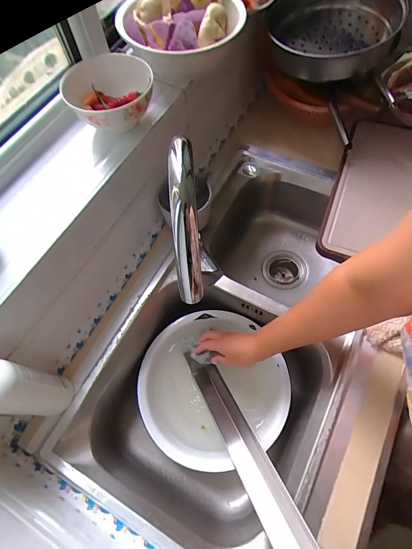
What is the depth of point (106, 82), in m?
0.476
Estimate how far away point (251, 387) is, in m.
0.607
